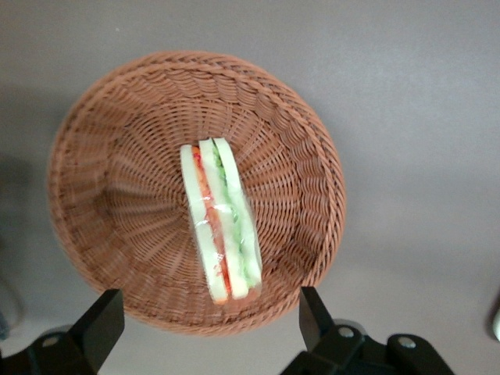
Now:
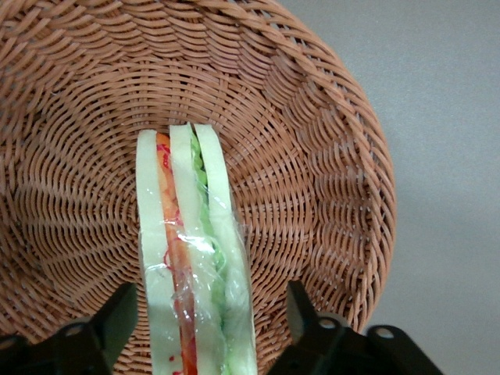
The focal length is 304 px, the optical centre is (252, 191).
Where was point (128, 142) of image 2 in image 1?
[173, 153]
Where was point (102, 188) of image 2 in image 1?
[160, 184]
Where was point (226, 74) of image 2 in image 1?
[231, 103]
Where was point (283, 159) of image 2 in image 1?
[273, 154]
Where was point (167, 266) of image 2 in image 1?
[207, 222]
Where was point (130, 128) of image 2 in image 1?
[174, 144]
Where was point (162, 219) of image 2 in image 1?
[202, 197]
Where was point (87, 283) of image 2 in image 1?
[154, 247]
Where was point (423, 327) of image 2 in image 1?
[389, 263]
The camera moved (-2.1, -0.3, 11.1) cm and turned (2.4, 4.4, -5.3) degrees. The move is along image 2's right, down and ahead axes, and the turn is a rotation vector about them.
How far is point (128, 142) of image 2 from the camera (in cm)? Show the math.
Same point in image 1: (173, 153)
Lens distortion: small
Corrected for the turn = (173, 153) rotated by (-2.4, -4.4, 5.3) degrees = (151, 157)
Shift in x = 151 − 128 = 23 px
Pixels from centre = 151 − 252 = -101 px
Depth = (focal length × move right − pixels from centre × move ahead) / shift = (304 × (-2.1) − (-101) × 11.1) / 23 = (-638.4 − (-1121.1)) / 23 = 482.7 / 23 = 21.0 cm
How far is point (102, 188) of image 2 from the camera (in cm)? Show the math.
Same point in image 1: (160, 184)
Lens distortion: small
Corrected for the turn = (160, 184) rotated by (-2.4, -4.4, 5.3) degrees = (134, 187)
Shift in x = 134 − 102 = 32 px
Pixels from centre = 134 − 252 = -118 px
Depth = (focal length × move right − pixels from centre × move ahead) / shift = (304 × (-2.1) − (-118) × 11.1) / 32 = (-638.4 − (-1309.8)) / 32 = 671.4 / 32 = 21.0 cm
